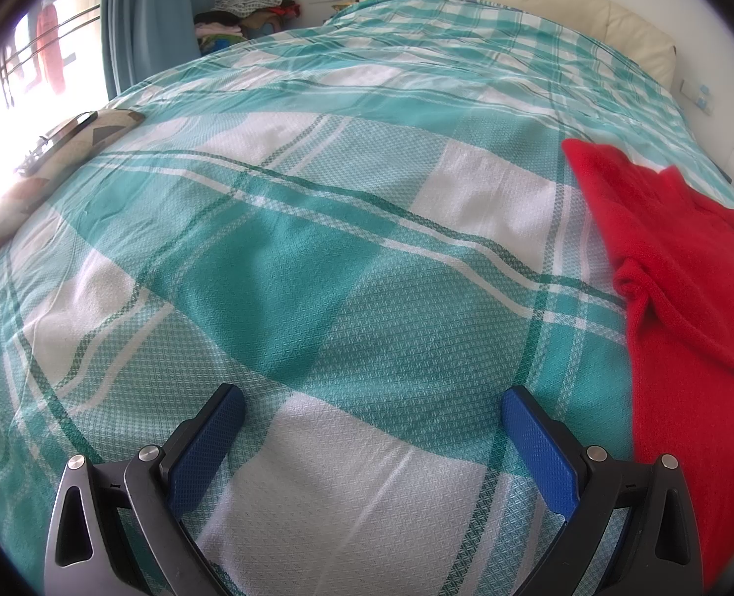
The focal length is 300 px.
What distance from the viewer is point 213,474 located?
0.236 feet

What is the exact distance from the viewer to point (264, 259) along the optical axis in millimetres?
123

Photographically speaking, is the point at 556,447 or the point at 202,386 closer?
the point at 556,447

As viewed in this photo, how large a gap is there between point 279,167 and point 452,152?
0.10 metres

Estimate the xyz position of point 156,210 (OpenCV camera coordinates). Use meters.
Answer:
(-0.127, -0.053, 0.146)

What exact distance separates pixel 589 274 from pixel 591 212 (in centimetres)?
4.6

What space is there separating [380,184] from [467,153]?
0.208 ft

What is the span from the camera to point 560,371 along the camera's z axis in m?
0.10

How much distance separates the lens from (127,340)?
0.09 meters

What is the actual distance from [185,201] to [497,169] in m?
0.18

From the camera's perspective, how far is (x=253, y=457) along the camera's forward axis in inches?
3.26

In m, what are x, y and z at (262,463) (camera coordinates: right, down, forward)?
(-0.033, 0.052, 0.081)

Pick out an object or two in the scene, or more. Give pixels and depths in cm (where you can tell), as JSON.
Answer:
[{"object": "teal-and-white plaid bedspread", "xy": [326, 249], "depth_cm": 12.6}, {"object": "patterned cushion", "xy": [65, 147]}, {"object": "red knit garment", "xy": [681, 289]}]

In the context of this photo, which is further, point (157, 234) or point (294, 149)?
point (294, 149)

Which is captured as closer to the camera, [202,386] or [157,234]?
[202,386]

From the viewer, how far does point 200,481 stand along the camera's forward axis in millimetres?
66

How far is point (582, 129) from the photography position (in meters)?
0.20

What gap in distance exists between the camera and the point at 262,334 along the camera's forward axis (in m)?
0.10
